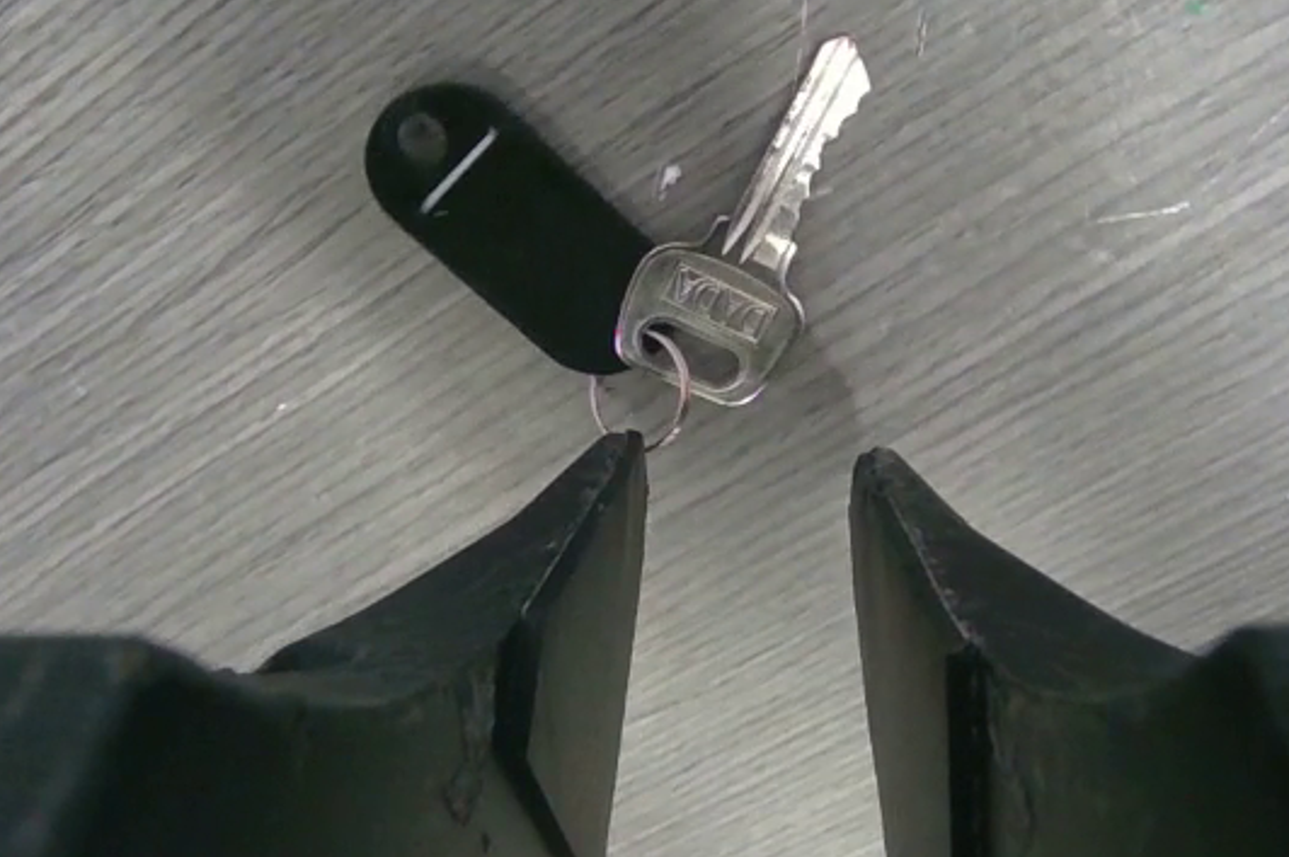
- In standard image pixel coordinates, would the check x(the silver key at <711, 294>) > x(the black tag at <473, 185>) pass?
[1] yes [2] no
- 1
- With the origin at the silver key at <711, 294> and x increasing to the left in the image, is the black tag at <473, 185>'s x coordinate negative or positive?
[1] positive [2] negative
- 1
